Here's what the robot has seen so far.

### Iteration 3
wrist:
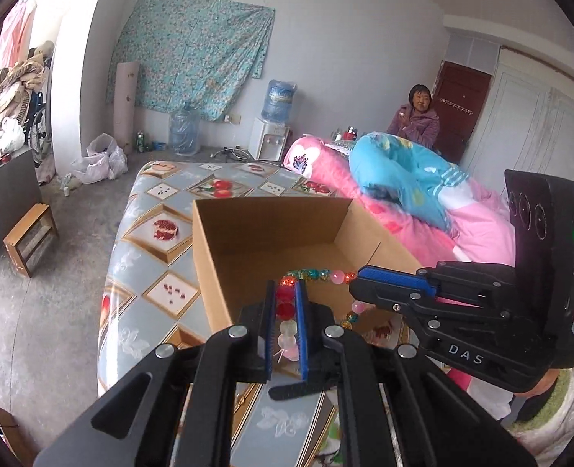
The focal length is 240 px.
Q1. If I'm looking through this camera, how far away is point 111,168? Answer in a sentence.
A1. It's roughly 125.8 cm from the lens.

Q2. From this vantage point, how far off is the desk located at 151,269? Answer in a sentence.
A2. The desk located at 151,269 sits about 32.2 cm away.

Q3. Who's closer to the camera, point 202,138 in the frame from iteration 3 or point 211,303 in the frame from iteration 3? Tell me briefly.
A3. Point 211,303 in the frame from iteration 3.


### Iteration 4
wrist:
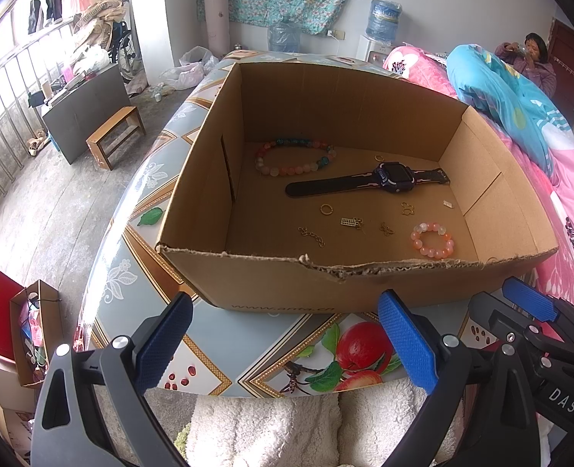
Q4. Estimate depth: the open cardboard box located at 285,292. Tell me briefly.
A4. Depth: 12.7 cm.

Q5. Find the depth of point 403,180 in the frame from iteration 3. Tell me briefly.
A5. 60.8 cm.

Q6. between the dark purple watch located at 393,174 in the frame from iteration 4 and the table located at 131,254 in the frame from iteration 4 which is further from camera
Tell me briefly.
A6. the dark purple watch

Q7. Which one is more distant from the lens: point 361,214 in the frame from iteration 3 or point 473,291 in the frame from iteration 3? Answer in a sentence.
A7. Point 361,214 in the frame from iteration 3 is the more distant one.

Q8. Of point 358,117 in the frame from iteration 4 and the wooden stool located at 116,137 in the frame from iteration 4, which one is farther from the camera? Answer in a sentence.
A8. That would be the wooden stool located at 116,137 in the frame from iteration 4.

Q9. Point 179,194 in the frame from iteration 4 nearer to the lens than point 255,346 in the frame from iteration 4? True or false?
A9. True

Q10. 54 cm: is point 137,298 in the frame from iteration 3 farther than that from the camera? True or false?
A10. False

